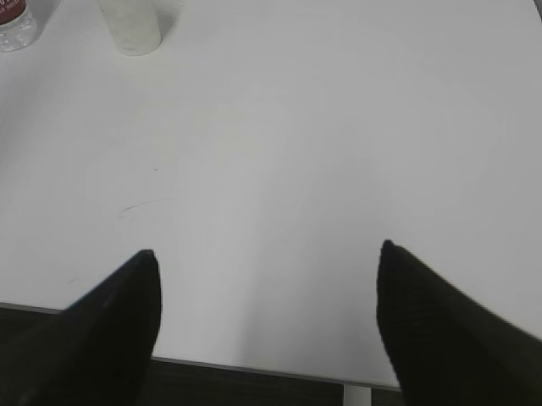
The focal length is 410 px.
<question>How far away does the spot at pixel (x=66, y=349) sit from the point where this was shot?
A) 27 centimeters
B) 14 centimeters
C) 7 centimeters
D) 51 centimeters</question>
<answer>C</answer>
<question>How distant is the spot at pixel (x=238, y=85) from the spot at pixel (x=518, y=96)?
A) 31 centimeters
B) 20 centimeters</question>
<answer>A</answer>
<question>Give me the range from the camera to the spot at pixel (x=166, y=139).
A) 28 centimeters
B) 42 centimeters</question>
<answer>B</answer>
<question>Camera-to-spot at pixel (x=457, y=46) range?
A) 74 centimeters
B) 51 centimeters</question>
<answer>B</answer>
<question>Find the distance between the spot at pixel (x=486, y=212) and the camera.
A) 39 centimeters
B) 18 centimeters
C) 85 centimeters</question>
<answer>A</answer>
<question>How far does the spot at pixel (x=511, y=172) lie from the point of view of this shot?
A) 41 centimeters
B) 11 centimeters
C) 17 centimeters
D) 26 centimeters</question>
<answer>A</answer>
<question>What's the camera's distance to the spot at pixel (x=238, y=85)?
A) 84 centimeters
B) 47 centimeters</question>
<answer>B</answer>
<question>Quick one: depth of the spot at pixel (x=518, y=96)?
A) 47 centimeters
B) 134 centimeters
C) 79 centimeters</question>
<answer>A</answer>
